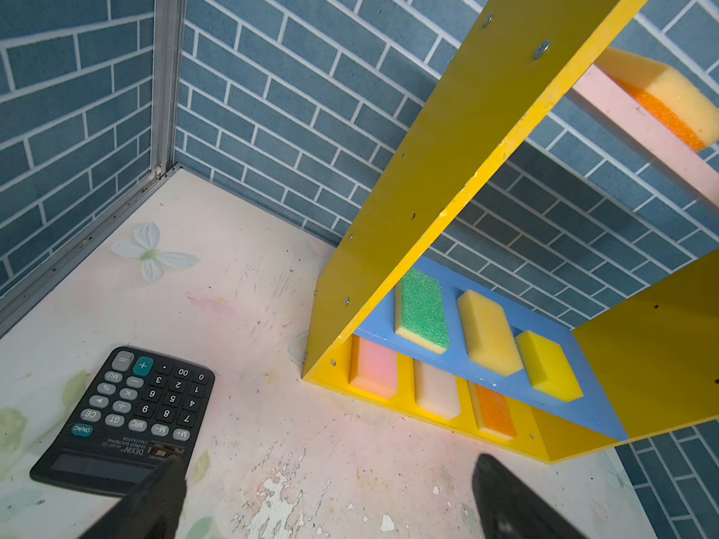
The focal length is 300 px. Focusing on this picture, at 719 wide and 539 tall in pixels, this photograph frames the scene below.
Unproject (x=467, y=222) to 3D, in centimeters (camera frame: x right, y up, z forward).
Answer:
(21.5, 8.5, 66.2)

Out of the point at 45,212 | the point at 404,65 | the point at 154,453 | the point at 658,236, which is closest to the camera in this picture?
the point at 154,453

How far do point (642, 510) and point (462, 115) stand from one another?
0.919 meters

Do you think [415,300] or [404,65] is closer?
[415,300]

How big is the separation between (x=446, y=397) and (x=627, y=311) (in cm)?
35.8

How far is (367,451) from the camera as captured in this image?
417 millimetres

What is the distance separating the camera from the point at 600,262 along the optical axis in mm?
705

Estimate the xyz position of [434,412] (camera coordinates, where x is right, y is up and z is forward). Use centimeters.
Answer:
(12.0, -22.2, 49.8)

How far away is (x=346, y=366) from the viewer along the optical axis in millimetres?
473

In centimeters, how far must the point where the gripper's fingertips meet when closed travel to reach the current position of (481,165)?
21.2

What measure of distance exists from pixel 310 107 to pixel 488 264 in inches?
19.19

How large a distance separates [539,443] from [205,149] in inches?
33.29

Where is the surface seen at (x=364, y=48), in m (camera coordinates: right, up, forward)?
(0.002, 0.314, 0.496)

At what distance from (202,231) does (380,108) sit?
1.196 feet

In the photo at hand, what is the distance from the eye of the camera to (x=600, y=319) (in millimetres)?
618

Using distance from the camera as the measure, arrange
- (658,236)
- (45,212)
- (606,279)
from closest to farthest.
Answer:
(45,212) < (658,236) < (606,279)

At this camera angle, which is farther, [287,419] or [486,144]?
[287,419]

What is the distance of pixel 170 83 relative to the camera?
50.6 centimetres

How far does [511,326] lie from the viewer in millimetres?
536

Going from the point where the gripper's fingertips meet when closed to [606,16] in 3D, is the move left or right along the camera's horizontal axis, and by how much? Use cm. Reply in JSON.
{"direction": "right", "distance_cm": 13.7}

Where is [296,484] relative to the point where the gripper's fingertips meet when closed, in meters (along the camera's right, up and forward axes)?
(-0.065, -0.186, 0.254)

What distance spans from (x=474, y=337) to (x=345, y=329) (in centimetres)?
19.0

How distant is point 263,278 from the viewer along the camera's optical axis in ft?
1.682

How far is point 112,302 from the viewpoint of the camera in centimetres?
36.0

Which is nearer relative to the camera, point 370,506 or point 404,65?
point 370,506

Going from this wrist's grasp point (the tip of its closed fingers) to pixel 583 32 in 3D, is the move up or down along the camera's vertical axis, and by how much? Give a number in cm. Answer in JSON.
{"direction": "up", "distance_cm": 17.9}

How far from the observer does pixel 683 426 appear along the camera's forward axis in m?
0.469
